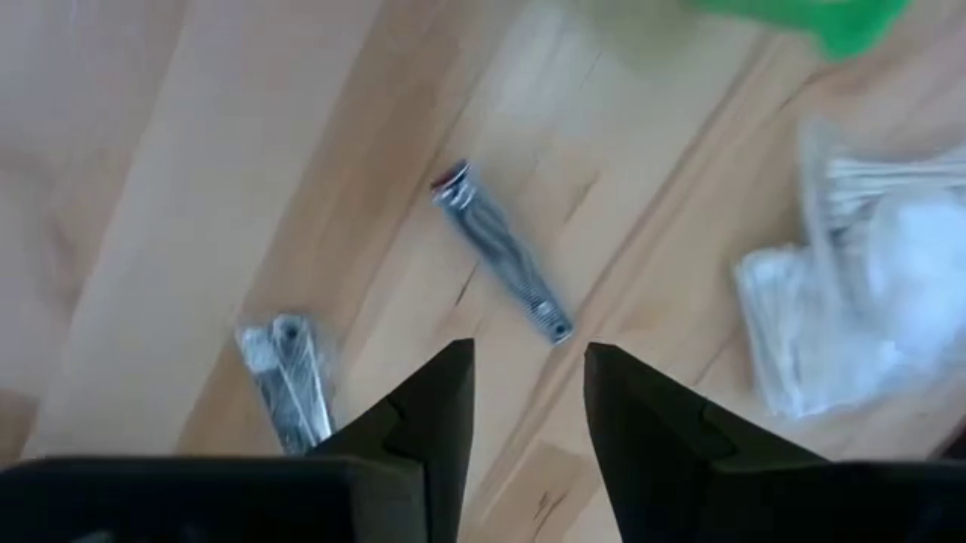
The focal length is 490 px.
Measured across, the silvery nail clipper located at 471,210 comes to 0.6 inches.
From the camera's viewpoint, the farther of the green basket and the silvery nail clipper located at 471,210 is the silvery nail clipper.
